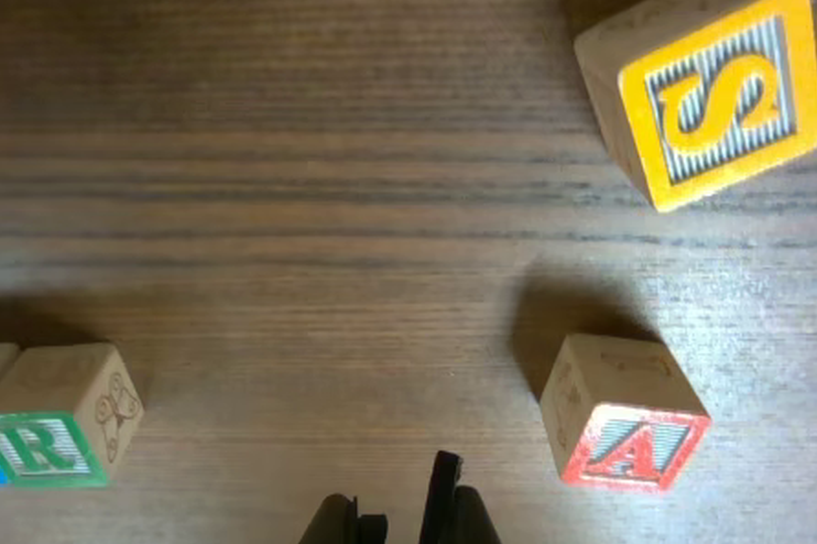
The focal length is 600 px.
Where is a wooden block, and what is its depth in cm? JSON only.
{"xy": [59, 418], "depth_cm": 15.7}
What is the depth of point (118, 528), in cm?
23.2
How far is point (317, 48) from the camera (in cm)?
13.0
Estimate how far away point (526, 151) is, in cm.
14.1
